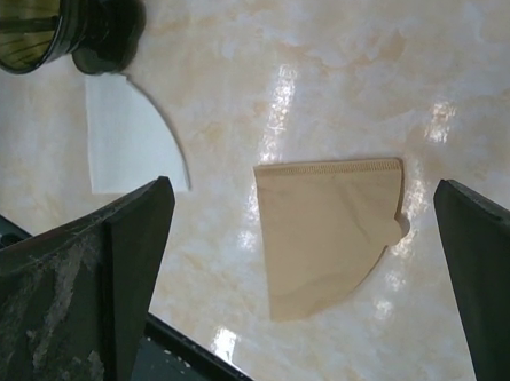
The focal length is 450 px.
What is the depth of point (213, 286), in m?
0.368
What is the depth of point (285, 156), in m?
0.337
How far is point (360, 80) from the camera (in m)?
0.311
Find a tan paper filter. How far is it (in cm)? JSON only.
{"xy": [329, 215], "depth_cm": 32.0}
